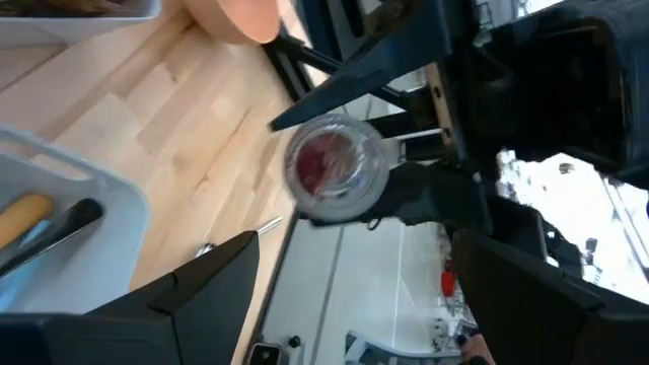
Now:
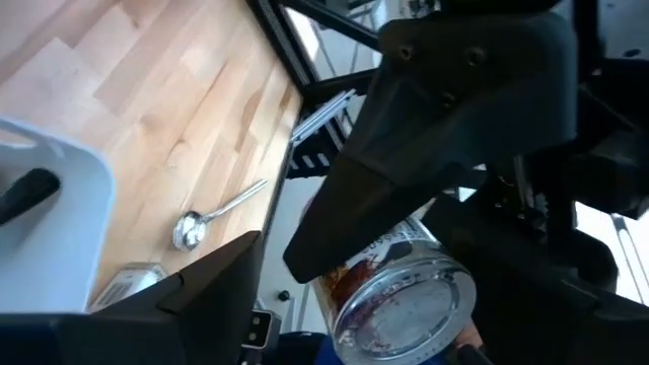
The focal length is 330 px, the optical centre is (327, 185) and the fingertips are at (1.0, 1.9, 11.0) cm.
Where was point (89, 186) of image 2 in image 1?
[127, 213]
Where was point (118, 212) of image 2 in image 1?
[146, 240]
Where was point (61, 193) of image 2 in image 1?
[104, 219]
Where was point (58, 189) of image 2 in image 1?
[102, 215]
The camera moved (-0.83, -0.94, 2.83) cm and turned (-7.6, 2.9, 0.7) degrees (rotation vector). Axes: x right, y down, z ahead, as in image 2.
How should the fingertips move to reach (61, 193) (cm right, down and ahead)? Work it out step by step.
Match in image 1: (104, 219)
Lens distortion: small, but there's too little parallax to triangulate reliably
Depth ≈ 21.3 cm
Right of the camera ≈ -17.4 cm
Down from the camera ≈ 0.5 cm
From the fingertips = (right, down, depth) - fingertips = (-17.4, 0.5, 21.3) - (1.0, 1.9, 11.0) = (-18.4, -1.4, 10.3) cm
If I closed now, would that point be between the fingertips? no
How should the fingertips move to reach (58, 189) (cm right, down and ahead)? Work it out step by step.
Match in image 1: (102, 215)
Lens distortion: small
Without the rotation = (102, 215) rotated by (7.6, -2.9, -0.7) degrees = (78, 174)
Disparity in x = 78 - 58 = 20 px
Pixels from centre = 78 - 327 = -249 px
Depth = (focal length * move right - pixels from centre * move ahead) / disparity = (330 * (-0.83) - (-249) * 2.83) / 20 = (-273.9 - (-704.67)) / 20 = 430.77 / 20 = 21.5 cm
Right of the camera ≈ -17.8 cm
Down from the camera ≈ 0.2 cm
From the fingertips = (right, down, depth) - fingertips = (-17.8, 0.2, 21.5) - (1.0, 1.9, 11.0) = (-18.8, -1.7, 10.5) cm
If I closed now, would that point be between the fingertips? no
